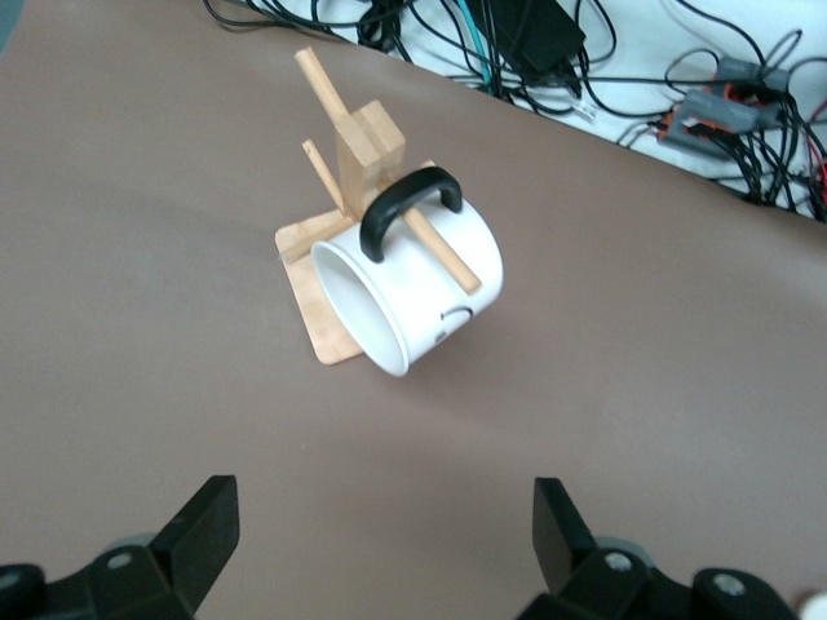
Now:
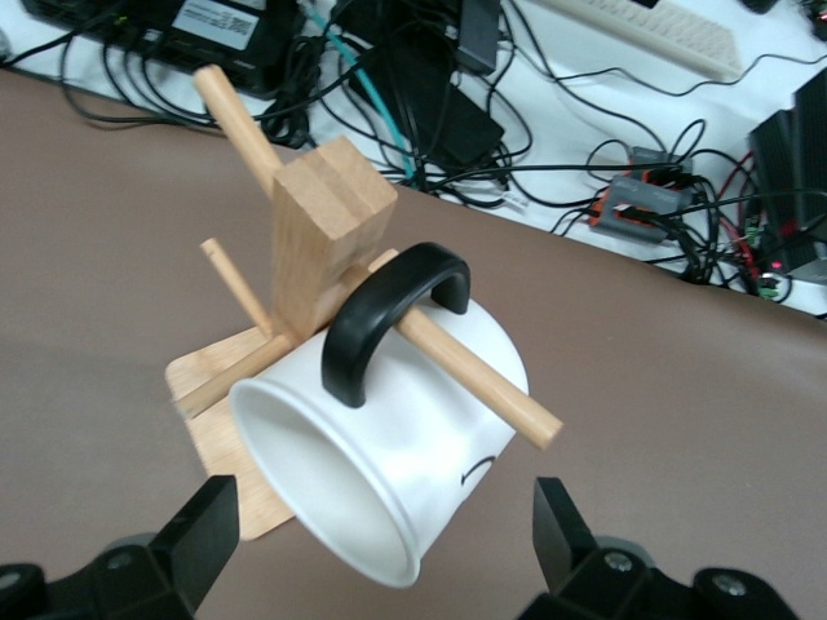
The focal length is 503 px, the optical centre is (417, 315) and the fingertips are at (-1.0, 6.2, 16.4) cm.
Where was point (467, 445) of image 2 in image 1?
[447, 296]
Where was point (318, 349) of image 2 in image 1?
[358, 226]
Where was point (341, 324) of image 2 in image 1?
[371, 213]
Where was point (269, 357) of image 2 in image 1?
[339, 229]
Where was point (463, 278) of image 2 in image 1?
[455, 190]
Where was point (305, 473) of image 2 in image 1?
[353, 303]
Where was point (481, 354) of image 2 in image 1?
[449, 240]
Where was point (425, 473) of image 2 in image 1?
[415, 308]
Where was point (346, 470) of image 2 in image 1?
[372, 302]
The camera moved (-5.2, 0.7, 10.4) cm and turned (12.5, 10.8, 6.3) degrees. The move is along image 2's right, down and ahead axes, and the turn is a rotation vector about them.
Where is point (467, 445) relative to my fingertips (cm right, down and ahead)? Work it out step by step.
In image 1: (447, 296)
Lens distortion: small
Without the rotation = (447, 296) rotated by (-12.5, -10.8, -6.3) degrees = (355, 409)
Parallax in x = 355 − 467 = -112 px
Pixels from centre = 355 − 417 = -62 px
Depth = (focal length × move right − pixels from centre × move ahead) ÷ parallax = (503 × (-5.2) − (-62) × 10.4) ÷ (-112) = (-2615.6 − (-644.8)) ÷ (-112) = -1970.8 ÷ (-112) = 17.6 cm
Right of the camera = (x − centre x) × depth ÷ focal length = (467 − 417) × 17.6 ÷ 503 = 1.7 cm
Down from the camera = (y − centre y) × depth ÷ focal length = (445 − 315) × 17.6 ÷ 503 = 4.5 cm
Offset = (right, down, depth) − fingertips = (1.7, 4.5, 17.6) − (-1.0, 6.2, 16.4) = (2.7, -1.7, 1.2) cm
Between the fingers? maybe
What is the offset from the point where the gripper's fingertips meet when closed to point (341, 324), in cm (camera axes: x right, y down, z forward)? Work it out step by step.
In image 1: (371, 213)
Lens distortion: small
Without the rotation = (371, 213) rotated by (-12.5, -10.8, -6.3) degrees = (269, 334)
Parallax in x = 269 − 341 = -72 px
Pixels from centre = 269 − 417 = -148 px
Depth = (focal length × move right − pixels from centre × move ahead) ÷ parallax = (503 × (-5.2) − (-148) × 10.4) ÷ (-72) = (-2615.6 − (-1539.2)) ÷ (-72) = -1076.4 ÷ (-72) = 15.0 cm
Right of the camera = (x − centre x) × depth ÷ focal length = (341 − 417) × 15.0 ÷ 503 = -2.3 cm
Down from the camera = (y − centre y) × depth ÷ focal length = (324 − 315) × 15.0 ÷ 503 = 0.3 cm
Offset = (right, down, depth) − fingertips = (-2.3, 0.3, 15.0) − (-1.0, 6.2, 16.4) = (-1.3, -5.9, -1.4) cm
Between the fingers? no
